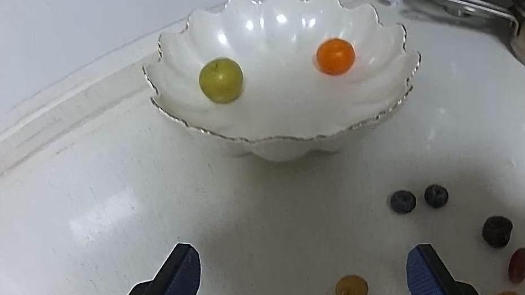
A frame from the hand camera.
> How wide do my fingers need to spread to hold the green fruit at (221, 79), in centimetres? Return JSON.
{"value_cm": 4.7}
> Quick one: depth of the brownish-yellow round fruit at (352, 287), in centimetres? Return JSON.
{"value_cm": 23.0}
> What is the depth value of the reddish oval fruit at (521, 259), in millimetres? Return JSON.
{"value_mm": 238}
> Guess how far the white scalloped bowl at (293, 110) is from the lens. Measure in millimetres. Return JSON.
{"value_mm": 368}
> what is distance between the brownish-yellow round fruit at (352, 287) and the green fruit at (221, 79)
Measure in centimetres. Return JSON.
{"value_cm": 24.0}
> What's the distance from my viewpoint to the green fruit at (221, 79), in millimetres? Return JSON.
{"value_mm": 346}
